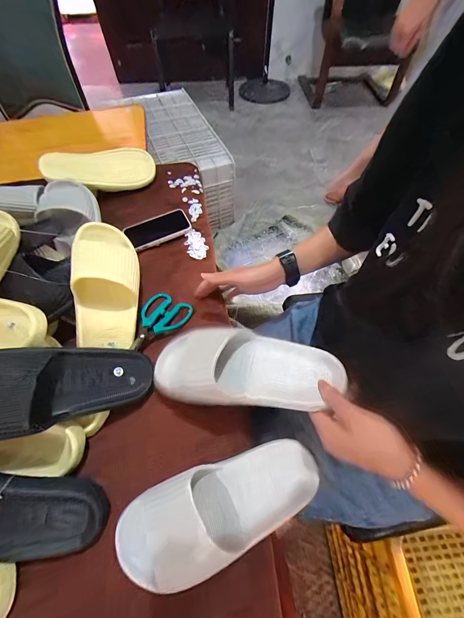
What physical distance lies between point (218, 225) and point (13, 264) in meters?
0.76

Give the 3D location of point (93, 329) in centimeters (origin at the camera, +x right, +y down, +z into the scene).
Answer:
(-22.9, 3.4, 42.7)

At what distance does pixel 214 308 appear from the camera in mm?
502

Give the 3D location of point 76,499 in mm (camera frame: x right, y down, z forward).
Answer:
(-193, 235, 318)

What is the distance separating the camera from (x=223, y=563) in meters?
0.30

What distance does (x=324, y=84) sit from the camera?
2.04 meters

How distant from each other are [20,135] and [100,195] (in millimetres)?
533

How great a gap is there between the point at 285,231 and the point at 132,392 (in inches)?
34.89

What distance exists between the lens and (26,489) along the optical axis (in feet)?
1.00

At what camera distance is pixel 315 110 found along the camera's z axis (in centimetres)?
206.1

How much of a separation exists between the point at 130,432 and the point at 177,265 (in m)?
0.33

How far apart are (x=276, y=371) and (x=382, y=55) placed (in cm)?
278.8

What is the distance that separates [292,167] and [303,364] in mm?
1507

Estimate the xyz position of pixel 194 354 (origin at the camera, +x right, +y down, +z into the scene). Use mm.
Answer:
(-55, 67, 381)

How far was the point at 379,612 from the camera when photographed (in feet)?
1.58

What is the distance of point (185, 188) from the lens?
67.1 centimetres

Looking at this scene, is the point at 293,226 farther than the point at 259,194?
No

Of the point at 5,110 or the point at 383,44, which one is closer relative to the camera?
the point at 5,110

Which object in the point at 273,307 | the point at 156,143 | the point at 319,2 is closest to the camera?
the point at 273,307

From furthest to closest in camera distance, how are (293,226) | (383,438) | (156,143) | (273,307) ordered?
(293,226), (156,143), (273,307), (383,438)

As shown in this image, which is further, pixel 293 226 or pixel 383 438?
pixel 293 226

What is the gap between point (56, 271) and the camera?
0.46 m

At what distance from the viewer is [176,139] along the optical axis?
93.6 cm
